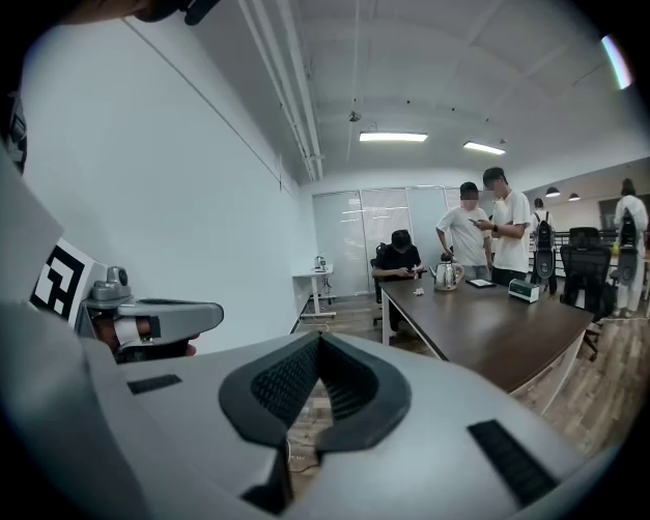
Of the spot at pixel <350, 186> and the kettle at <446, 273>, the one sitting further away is the spot at pixel <350, 186>.
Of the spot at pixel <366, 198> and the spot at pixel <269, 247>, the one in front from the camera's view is the spot at pixel <269, 247>.
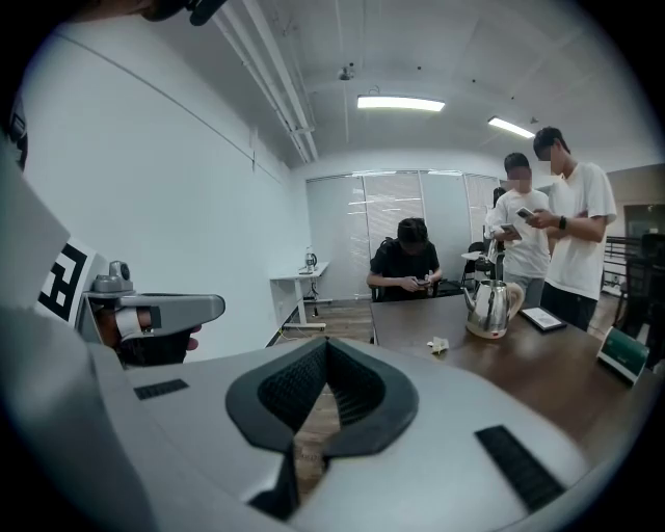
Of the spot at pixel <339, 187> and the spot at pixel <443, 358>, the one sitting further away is the spot at pixel <339, 187>.
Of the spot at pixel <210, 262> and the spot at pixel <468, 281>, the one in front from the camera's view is the spot at pixel <210, 262>.
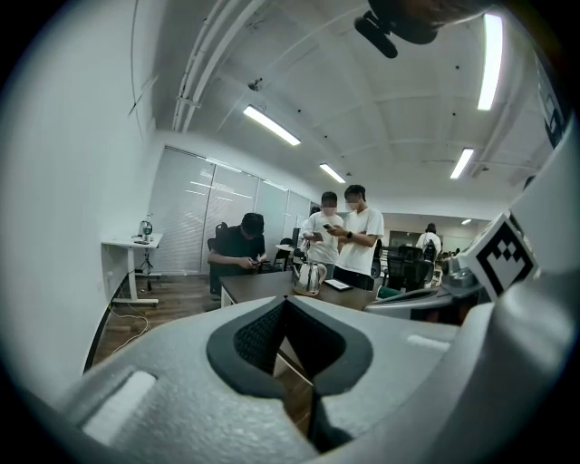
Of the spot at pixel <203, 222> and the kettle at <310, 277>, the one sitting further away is the spot at pixel <203, 222>.
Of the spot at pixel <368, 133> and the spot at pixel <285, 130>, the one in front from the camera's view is the spot at pixel <285, 130>.
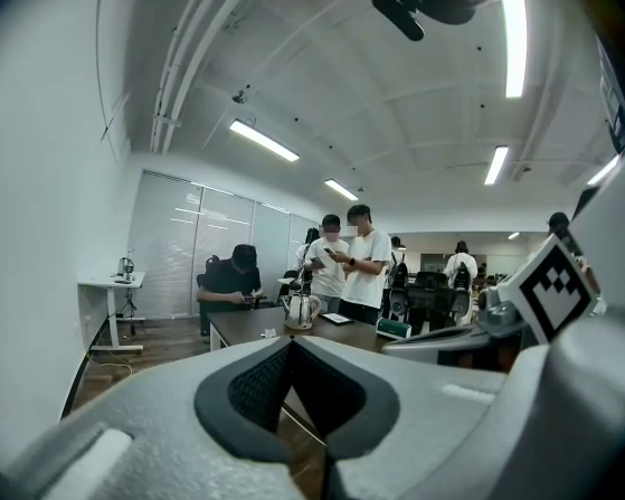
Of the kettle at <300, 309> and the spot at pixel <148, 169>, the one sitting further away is the spot at pixel <148, 169>.
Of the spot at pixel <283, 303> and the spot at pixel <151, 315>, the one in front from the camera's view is the spot at pixel <283, 303>.
